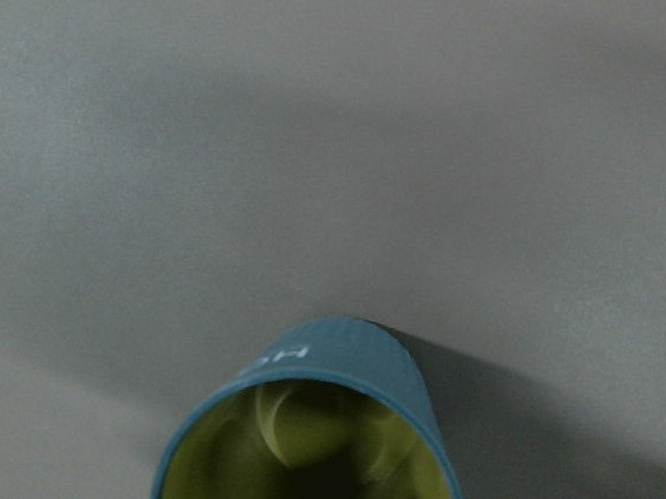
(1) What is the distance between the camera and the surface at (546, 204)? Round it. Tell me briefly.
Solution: 0.22 meters.
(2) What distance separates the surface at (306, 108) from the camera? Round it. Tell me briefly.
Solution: Looks like 0.23 meters.
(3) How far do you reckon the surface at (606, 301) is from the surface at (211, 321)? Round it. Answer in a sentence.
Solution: I get 0.17 meters.
